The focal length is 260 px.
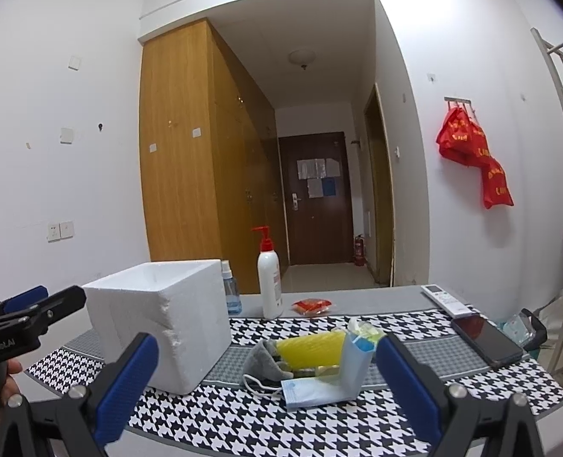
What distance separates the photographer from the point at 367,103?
2.50 metres

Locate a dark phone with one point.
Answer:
[485,341]

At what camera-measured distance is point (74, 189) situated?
109.4cm

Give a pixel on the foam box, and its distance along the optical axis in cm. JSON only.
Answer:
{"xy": [164, 320], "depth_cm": 28.2}

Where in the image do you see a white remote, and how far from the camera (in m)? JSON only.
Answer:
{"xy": [444, 300], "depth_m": 0.487}

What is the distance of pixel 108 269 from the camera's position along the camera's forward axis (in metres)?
1.32

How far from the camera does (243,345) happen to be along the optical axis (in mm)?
441

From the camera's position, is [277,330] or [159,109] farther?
[159,109]

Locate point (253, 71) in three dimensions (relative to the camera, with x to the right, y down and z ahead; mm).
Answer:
(-287, -1840, 2637)

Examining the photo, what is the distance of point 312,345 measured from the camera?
0.31m

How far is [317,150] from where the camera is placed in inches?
156.43

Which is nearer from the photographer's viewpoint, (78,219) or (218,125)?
(78,219)

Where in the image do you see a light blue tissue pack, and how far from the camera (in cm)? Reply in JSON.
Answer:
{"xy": [331, 379], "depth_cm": 29.9}

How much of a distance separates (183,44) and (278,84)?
1.75 metres

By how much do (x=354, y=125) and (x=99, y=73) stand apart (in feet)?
11.37

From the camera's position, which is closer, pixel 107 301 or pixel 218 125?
pixel 107 301

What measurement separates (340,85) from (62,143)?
3.25 metres

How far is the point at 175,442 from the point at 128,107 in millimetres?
2016

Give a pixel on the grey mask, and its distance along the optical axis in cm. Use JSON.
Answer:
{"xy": [265, 359], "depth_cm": 30.5}

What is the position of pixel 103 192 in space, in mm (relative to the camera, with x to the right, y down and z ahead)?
(-1075, -253, 1325)

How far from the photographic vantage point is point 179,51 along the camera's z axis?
1555 millimetres

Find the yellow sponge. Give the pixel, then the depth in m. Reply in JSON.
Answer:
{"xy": [310, 350], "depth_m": 0.308}

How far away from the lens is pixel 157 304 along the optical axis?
0.28 metres
